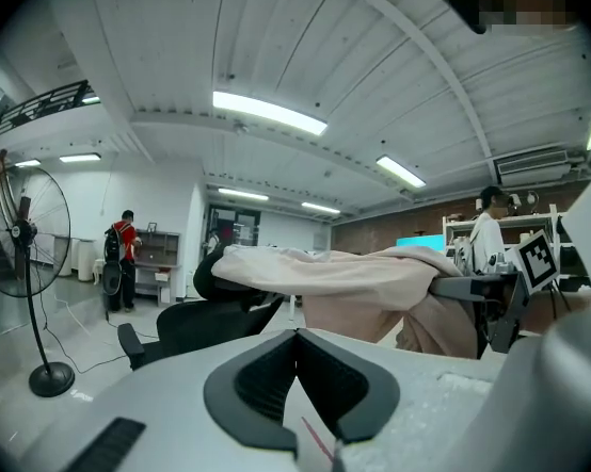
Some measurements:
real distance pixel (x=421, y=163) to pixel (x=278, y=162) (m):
2.8
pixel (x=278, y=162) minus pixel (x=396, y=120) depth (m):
1.5
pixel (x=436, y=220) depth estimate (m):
3.1
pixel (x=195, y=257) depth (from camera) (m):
3.6
